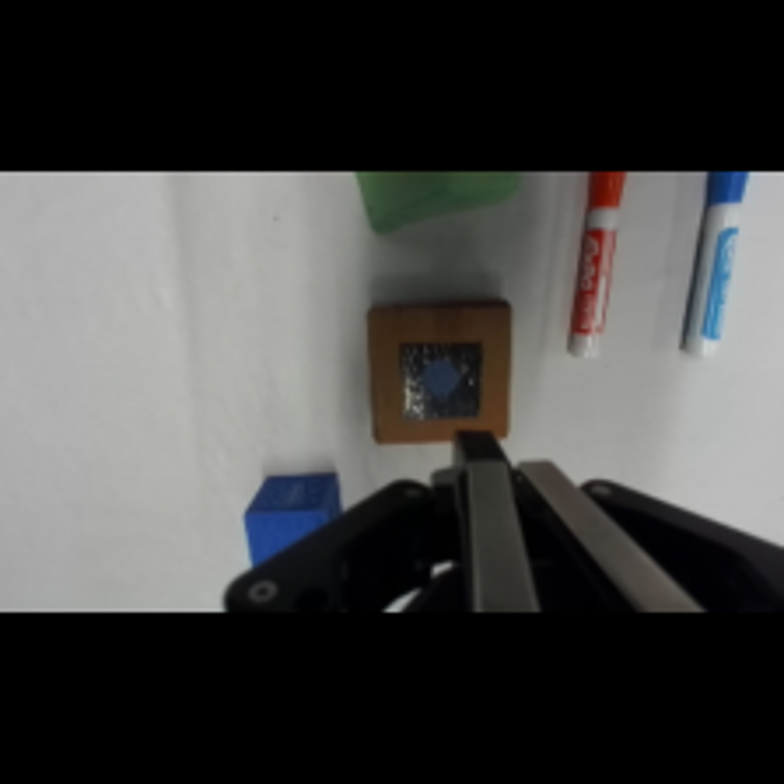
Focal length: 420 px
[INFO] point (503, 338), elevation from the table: 34 millimetres
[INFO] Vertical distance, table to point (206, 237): 0 millimetres
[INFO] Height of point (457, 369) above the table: 35 millimetres
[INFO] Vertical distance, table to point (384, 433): 39 millimetres
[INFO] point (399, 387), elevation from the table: 38 millimetres
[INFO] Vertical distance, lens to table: 305 millimetres
